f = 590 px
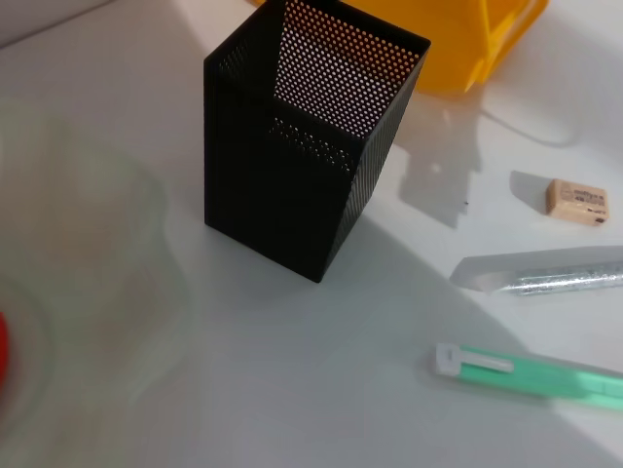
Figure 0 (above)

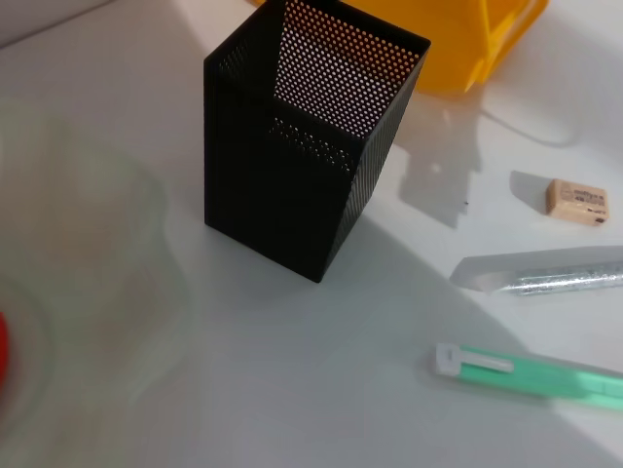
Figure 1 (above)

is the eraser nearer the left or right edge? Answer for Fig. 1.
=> right
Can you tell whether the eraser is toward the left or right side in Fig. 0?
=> right
